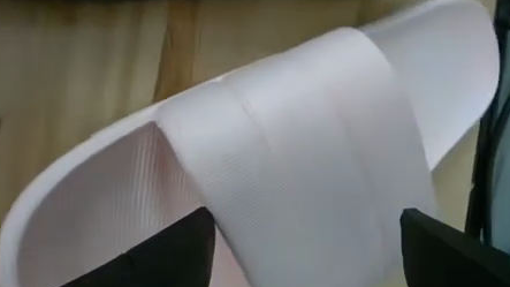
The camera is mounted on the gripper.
Operator: In the gripper's frame of reference, is the strap at (301,182) up or down from the jaws' axis, and how much, in inches? Tell me briefly.
Robot: The strap at (301,182) is 0.4 in up.
Operator: Looking at this photo, what's the depth of the strap at (301,182), in inches? Tell me briefly.
Robot: About 4.5 in from the camera.
